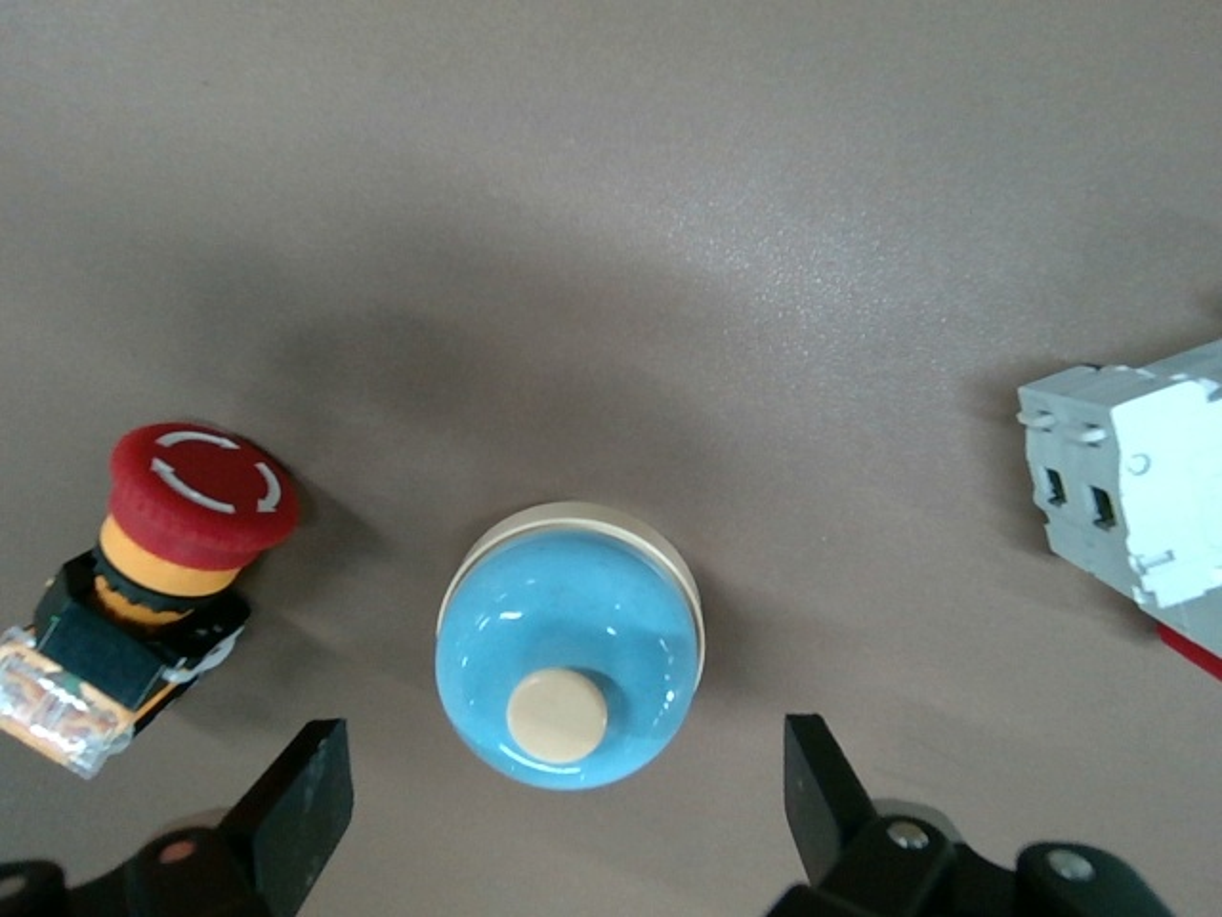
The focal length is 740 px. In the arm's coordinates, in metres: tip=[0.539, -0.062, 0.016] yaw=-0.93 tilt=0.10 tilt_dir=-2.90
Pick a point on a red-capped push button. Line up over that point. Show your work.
Red-capped push button: pixel (201, 497)
Where the gripper would land: (566, 730)
Error right in the image ≈ -0.072 m
Error up in the image ≈ 0.056 m
Image right, in the arm's axes = (cos(yaw), sin(yaw)) = (cos(-0.93), sin(-0.93)) = (0.598, -0.802)
Image up, in the arm's axes = (-sin(yaw), cos(yaw)) = (0.802, 0.598)
Move = error right · image right + error up · image up = -0.072 · (0.598, -0.802) + 0.056 · (0.802, 0.598) = (0.002, 0.091) m
Target = tip + move = (0.539, -0.062) + (0.002, 0.091) = (0.541, 0.029) m
Distance to move = √(0.002² + 0.091²) = 0.091 m
Lined up before moving (within 0.02 m)? 0.091 ≥ 0.02, so no
